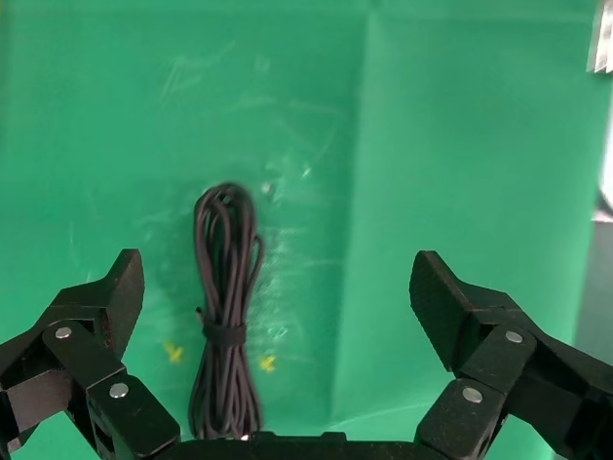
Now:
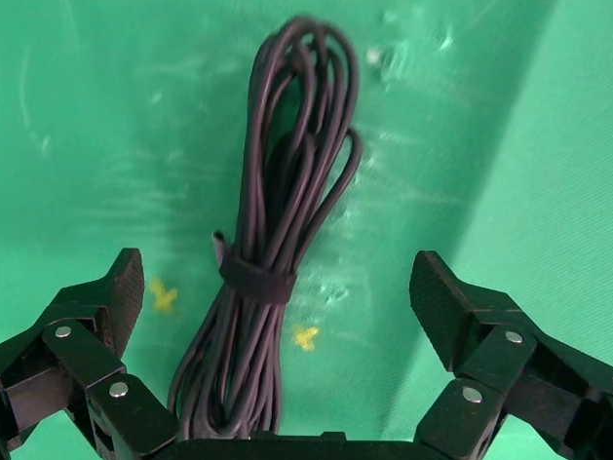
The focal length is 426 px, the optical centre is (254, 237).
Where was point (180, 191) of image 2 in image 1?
[172, 287]
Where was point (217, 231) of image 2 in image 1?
[197, 307]
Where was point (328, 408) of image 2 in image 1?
[294, 409]
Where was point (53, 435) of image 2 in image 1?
out of view
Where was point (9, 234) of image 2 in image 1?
hidden
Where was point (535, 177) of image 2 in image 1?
[382, 236]
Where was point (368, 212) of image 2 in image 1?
[286, 278]
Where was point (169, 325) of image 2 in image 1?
[180, 371]
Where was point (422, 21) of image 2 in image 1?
[288, 165]
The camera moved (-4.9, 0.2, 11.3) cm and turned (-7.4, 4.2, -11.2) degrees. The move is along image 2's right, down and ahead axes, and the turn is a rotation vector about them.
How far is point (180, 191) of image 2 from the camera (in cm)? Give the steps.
In image 1: (172, 287)
Lens distortion: small
Without the rotation = (172, 287) rotated by (7.4, -4.2, 11.2) degrees = (137, 212)
Disparity in x = 137 - 180 = -43 px
Pixels from centre = 137 - 254 = -117 px
Depth = (focal length * move right - pixels from centre * move ahead) / disparity = (426 * (-4.9) - (-117) * 11.3) / (-43) = (-2087.4 - (-1322.1)) / (-43) = -765.3 / (-43) = 17.8 cm
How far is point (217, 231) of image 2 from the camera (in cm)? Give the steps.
In image 1: (197, 307)
Lens distortion: small
Without the rotation = (197, 307) rotated by (7.4, -4.2, 11.2) degrees = (159, 237)
Disparity in x = 159 - 217 = -58 px
Pixels from centre = 159 - 254 = -95 px
Depth = (focal length * move right - pixels from centre * move ahead) / disparity = (426 * (-4.9) - (-95) * 11.3) / (-58) = (-2087.4 - (-1073.5)) / (-58) = -1013.9 / (-58) = 17.5 cm
